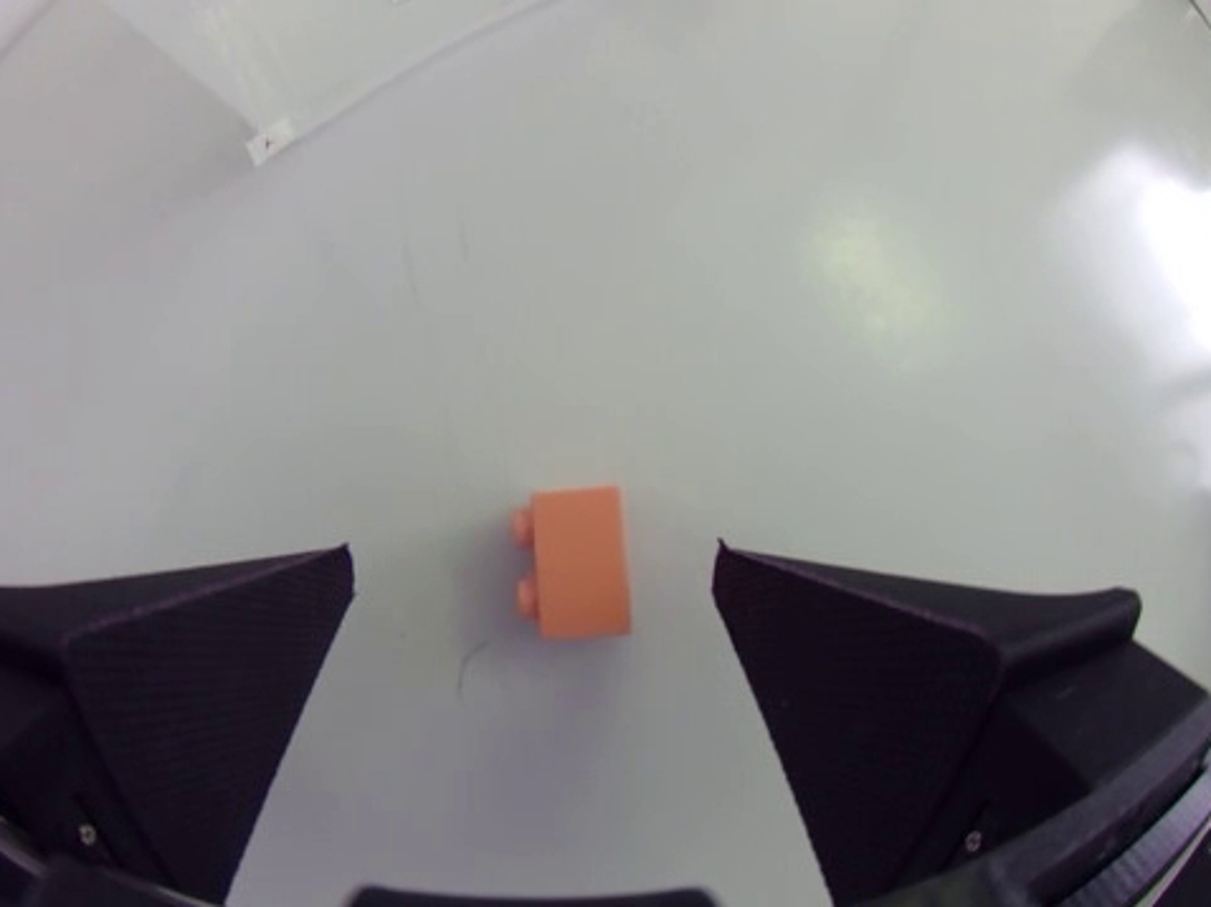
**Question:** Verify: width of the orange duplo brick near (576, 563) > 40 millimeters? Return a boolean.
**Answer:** False

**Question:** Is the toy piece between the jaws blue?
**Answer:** No, the toy piece between the jaws is orange.

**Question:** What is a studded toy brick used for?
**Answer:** Building things in play

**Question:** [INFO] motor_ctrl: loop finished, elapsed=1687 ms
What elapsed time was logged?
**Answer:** 1687 ms

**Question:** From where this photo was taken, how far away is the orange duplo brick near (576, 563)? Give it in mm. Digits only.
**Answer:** 115

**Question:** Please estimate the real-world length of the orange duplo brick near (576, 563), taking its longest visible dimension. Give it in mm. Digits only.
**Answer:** 32

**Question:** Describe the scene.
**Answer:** A small orange toy brick lies on its side on a glossy pale surface, between two black gripper fingers. A clear plastic sheet or bag is partly visible at the top left, and bright light reflects off the surface on the right.

